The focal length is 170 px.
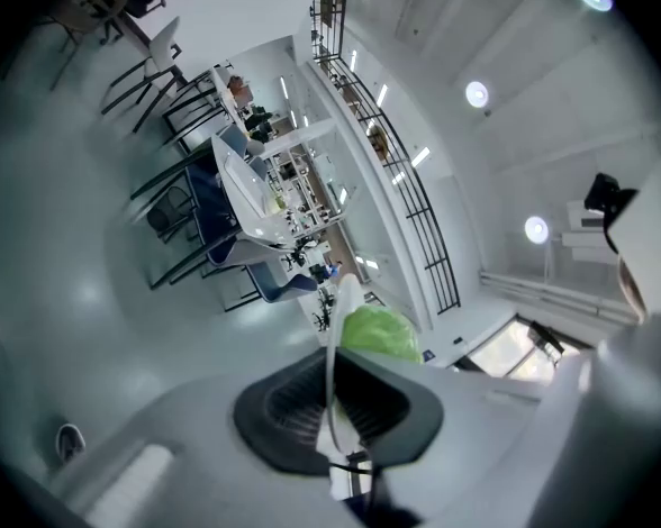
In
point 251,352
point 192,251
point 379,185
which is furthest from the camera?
point 379,185

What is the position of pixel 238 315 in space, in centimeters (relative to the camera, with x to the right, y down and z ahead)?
(-91.0, 51.1, 152.0)

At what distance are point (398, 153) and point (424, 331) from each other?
4.425 m

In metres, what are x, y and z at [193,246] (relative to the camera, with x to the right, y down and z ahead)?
(-1.182, -0.154, 1.224)

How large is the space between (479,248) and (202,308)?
5.962m

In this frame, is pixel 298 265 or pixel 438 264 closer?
pixel 438 264

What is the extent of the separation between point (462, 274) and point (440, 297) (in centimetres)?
96.2

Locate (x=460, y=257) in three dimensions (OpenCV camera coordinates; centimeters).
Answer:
(348.4, -17.1, 393.3)

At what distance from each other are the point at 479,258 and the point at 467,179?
224.6 cm

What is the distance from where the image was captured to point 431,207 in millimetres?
3635

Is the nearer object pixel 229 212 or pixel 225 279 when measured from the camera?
pixel 229 212

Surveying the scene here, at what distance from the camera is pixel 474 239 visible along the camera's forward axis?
3928 mm

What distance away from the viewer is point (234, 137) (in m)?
0.931

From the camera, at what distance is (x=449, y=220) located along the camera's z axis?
3.829 metres

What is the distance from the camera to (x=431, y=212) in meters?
3.666

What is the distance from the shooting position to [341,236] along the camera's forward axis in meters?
6.043

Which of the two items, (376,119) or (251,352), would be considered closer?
(251,352)

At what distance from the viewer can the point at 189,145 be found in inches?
57.65

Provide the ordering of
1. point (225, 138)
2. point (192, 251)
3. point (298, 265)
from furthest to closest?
point (298, 265), point (192, 251), point (225, 138)

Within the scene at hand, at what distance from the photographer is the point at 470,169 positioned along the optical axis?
10.851 feet

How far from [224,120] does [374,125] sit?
3.391m

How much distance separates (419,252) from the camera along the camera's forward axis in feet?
12.421

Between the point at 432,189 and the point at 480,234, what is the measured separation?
187.1 centimetres
